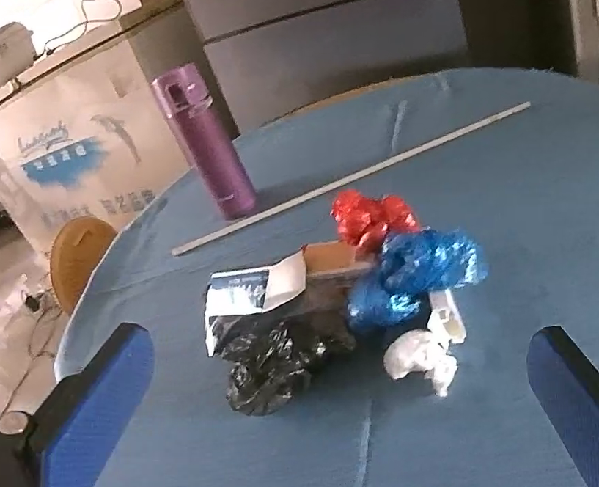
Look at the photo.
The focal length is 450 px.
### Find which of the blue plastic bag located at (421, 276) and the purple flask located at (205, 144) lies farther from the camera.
That's the purple flask.

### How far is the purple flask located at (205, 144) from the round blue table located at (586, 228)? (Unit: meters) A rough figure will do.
It's about 0.47 meters.

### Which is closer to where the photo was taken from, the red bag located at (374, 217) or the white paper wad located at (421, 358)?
The white paper wad is closer to the camera.

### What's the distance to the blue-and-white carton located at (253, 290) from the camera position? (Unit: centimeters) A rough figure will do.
It's roughly 41 centimeters from the lens.

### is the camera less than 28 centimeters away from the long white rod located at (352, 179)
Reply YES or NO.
NO

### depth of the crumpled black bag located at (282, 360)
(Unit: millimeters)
359 millimeters or so.

